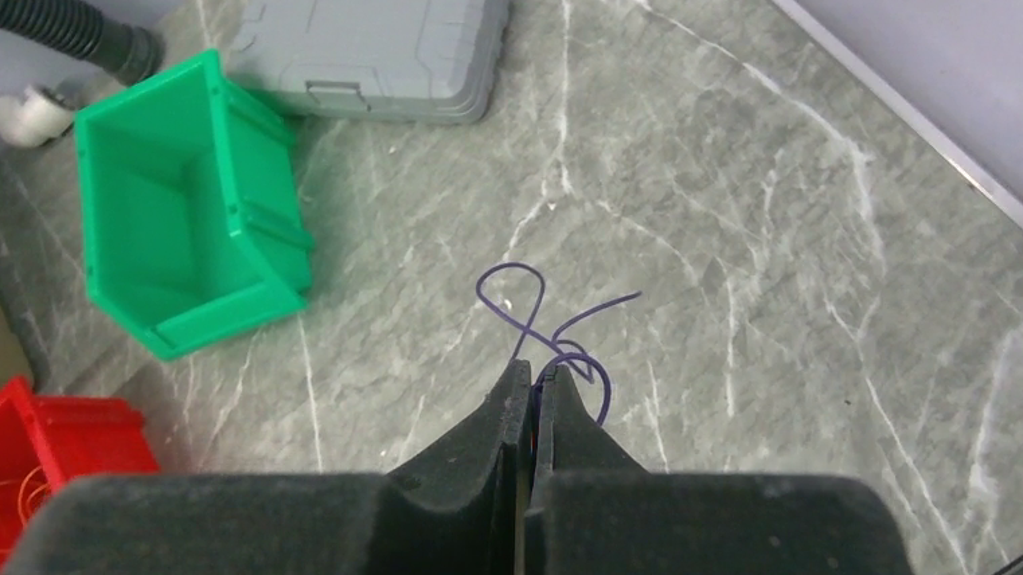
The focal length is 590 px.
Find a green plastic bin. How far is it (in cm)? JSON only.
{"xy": [196, 239], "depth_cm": 45.9}
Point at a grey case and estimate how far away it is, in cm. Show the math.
Location: (351, 49)
Edges: (231, 52), (498, 52)
Size in pixels = 498 - 231 = 267 px
Physical size ≈ 19.9 cm
Distance from the camera = focal length * physical size / size in pixels = 590 * 19.9 / 267 = 44.0 cm
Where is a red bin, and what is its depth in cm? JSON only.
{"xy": [58, 438], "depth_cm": 36.7}
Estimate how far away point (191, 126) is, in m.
0.441
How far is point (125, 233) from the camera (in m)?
0.405
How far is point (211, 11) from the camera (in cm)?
50.9
